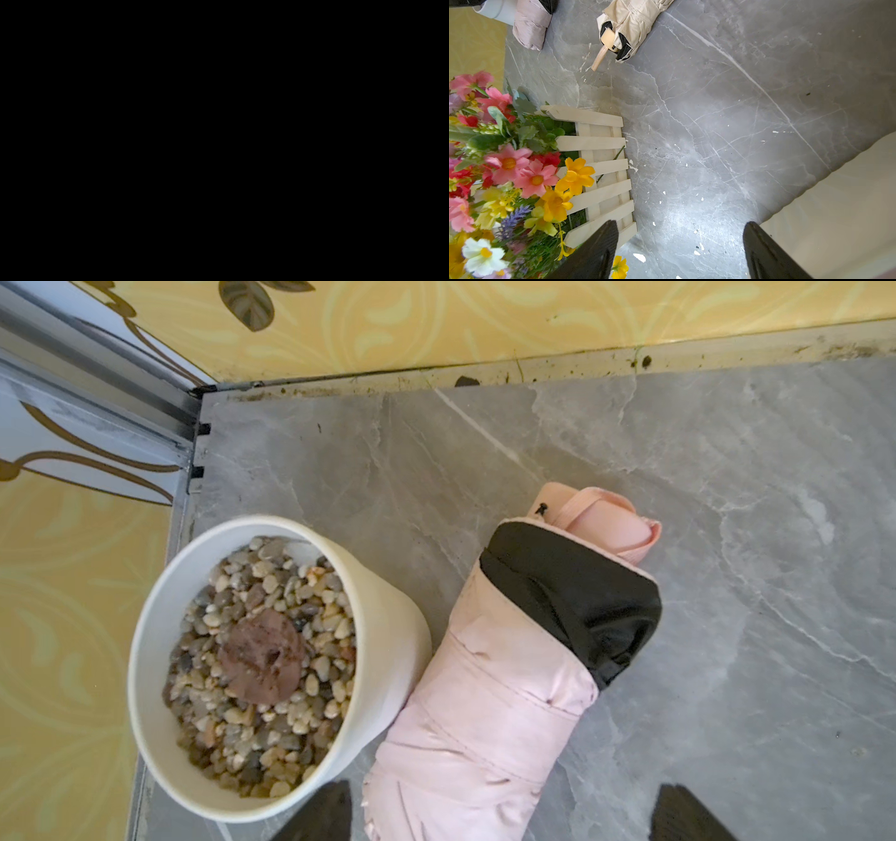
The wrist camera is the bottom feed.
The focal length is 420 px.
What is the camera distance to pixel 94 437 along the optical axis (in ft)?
0.978

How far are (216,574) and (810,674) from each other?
24.0 centimetres

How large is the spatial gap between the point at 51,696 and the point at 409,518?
0.787ft

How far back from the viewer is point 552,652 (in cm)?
14.5

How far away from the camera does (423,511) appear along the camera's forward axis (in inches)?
9.00

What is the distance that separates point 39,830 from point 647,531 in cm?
37.0

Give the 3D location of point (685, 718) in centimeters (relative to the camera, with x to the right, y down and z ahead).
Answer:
(10.4, 6.4, 17.0)

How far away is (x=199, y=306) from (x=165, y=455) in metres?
0.130

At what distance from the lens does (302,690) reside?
0.489 ft

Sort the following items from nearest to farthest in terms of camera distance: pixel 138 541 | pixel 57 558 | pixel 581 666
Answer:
1. pixel 581 666
2. pixel 57 558
3. pixel 138 541

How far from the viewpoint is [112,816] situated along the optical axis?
0.995 ft

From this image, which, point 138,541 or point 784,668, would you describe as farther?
point 138,541

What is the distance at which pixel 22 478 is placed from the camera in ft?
0.874

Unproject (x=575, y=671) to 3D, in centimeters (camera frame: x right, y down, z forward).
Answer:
(4.7, 3.7, 14.6)

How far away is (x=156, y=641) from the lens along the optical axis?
165 mm

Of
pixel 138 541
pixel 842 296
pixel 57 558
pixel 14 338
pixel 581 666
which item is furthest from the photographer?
pixel 138 541

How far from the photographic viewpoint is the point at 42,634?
10.74 inches

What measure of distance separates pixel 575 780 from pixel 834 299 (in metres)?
0.239

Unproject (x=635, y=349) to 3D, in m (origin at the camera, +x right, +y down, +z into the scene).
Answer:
(0.102, -0.107, 0.218)

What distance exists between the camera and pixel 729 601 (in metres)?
0.172

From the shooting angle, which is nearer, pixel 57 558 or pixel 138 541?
pixel 57 558

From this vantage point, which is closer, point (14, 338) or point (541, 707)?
point (541, 707)

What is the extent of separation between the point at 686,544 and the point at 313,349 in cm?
23.2
